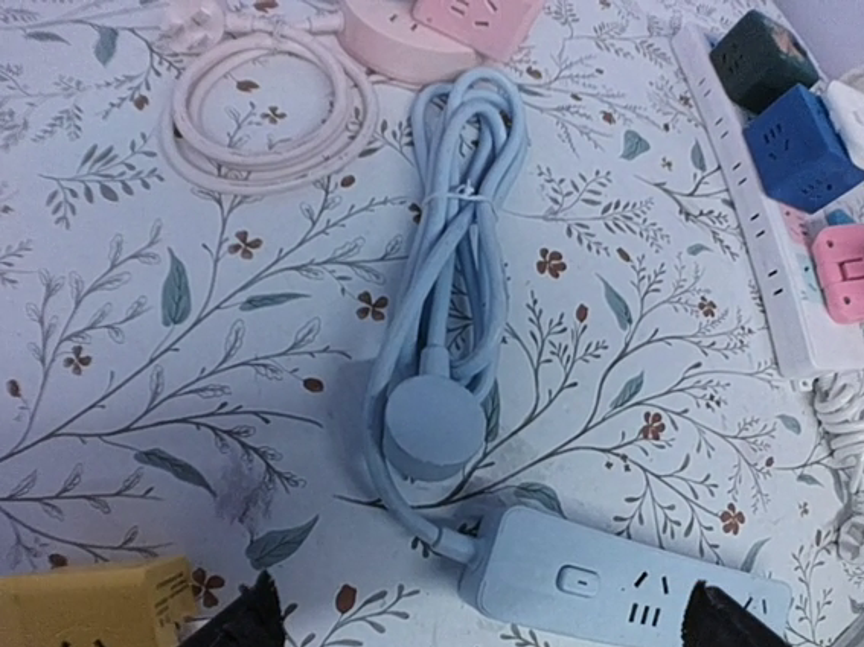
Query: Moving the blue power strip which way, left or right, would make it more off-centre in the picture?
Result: Right.
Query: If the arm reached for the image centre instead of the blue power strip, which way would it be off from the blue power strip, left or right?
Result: Left.
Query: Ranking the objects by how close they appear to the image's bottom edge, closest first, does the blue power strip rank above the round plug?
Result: Yes.
